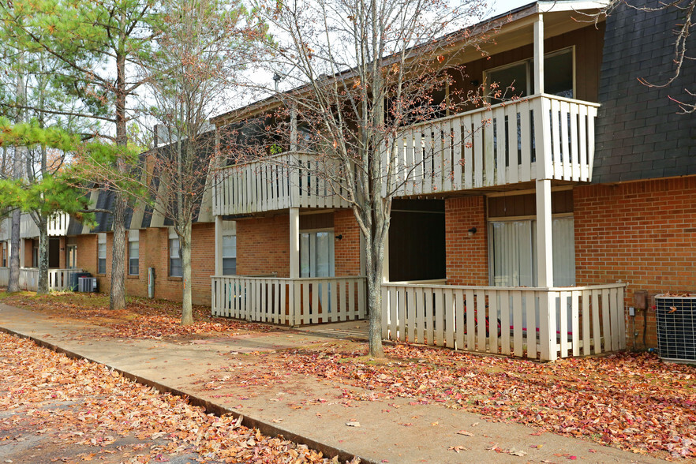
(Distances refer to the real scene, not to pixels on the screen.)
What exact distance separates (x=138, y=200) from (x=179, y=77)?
6.49 meters

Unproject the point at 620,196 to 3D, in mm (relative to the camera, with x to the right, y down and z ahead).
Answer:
(4506, -580, 10180)

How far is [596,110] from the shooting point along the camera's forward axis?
10297 mm

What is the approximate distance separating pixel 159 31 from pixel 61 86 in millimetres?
4355

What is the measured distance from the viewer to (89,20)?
1647 cm

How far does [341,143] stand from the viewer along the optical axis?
367 inches

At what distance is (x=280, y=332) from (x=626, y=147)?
304 inches

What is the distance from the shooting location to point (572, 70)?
36.3 feet

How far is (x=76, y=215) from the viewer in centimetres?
2059

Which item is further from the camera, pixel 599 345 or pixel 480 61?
pixel 480 61

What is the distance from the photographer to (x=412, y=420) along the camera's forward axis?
20.2 ft

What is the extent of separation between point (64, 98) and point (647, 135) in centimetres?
1726

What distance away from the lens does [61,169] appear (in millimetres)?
21828

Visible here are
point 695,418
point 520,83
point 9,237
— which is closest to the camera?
point 695,418

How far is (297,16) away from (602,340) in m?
7.03

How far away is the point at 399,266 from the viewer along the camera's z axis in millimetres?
15641

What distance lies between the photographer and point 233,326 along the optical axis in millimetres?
14555

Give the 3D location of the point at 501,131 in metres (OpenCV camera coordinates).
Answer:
(2.51, -1.65, 10.08)

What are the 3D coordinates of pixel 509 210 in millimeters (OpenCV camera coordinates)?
(3140, -422, 11984)

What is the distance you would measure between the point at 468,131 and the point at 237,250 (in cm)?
1101

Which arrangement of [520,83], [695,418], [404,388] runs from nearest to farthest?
[695,418] → [404,388] → [520,83]

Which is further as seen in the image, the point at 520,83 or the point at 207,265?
the point at 207,265
